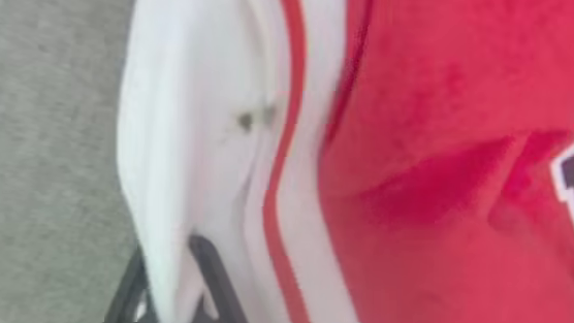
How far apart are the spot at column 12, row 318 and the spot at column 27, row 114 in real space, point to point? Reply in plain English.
The direct distance between the spot at column 12, row 318 and the spot at column 27, row 114 works out to 0.058 metres.
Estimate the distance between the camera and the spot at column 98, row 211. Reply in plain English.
Along the camera's viewing axis, the spot at column 98, row 211 is 0.126 metres out.
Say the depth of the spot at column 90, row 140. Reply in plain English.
The spot at column 90, row 140 appears at a camera distance of 0.124 metres.
